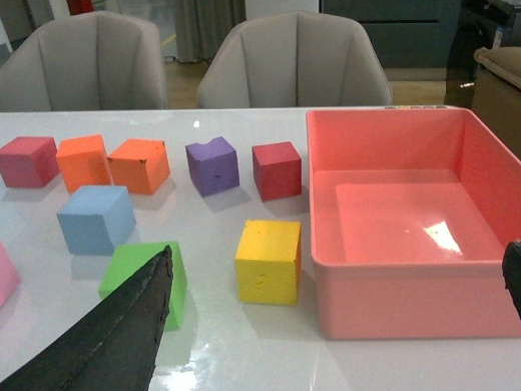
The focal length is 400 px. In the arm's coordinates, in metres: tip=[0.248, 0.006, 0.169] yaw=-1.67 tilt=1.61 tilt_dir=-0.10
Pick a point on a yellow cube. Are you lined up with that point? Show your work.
Yellow cube: at (270, 252)
Spot straight below the gripper: below the image
Gap right in the image ≈ -0.033 m
Gap up in the image ≈ 0.230 m
Image right, in the arm's axes = (cos(yaw), sin(yaw)) = (cos(-1.67), sin(-1.67)) = (-0.099, -0.995)
Image up, in the arm's axes = (-sin(yaw), cos(yaw)) = (0.995, -0.099)
Move = gap right × image right + gap up × image up = -0.033 × (-0.099, -0.995) + 0.230 × (0.995, -0.099) = (0.232, 0.010) m
New position = tip + move = (0.248, 0.006) + (0.232, 0.010) = (0.480, 0.016) m
Distance to move = √(0.232² + 0.010²) = 0.232 m
Lined up (within 0.02 m)? 0.232 ≥ 0.02, so no
